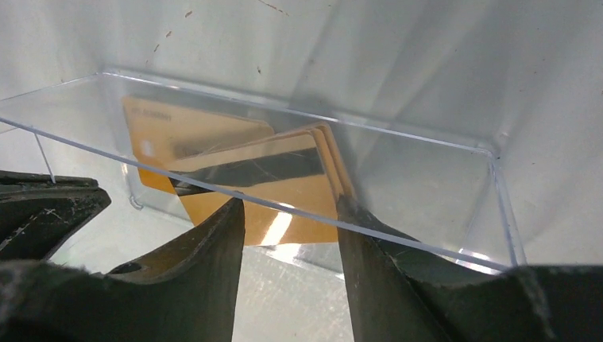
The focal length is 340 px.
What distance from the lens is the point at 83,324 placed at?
0.040 meters

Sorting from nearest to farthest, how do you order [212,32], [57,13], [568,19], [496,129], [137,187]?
[568,19] → [496,129] → [212,32] → [57,13] → [137,187]

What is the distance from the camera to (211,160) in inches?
6.54

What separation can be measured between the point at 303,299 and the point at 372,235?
123 mm

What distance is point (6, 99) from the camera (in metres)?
0.223

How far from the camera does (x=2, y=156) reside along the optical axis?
0.263 metres

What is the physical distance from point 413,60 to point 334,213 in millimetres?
67

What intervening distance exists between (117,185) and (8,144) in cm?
10.9

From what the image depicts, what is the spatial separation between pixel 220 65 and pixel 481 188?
119 mm

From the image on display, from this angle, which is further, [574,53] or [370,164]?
[370,164]

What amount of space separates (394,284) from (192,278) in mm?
42

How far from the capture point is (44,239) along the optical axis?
0.167 meters

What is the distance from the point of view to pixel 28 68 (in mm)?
199

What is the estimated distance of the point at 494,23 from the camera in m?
0.106

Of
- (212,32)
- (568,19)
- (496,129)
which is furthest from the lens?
(212,32)

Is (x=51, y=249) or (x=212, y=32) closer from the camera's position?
(x=212, y=32)

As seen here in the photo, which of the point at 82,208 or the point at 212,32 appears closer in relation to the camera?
the point at 212,32

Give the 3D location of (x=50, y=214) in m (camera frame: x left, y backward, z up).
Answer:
(0.125, -0.165, -0.022)

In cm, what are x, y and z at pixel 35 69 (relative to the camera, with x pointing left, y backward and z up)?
(16.0, -19.7, 6.1)

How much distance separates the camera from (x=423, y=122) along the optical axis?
0.129 metres

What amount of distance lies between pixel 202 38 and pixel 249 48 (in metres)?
0.023

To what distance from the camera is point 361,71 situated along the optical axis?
0.420 feet

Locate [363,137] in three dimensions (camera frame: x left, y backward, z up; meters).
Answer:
(-0.025, -0.141, 0.014)
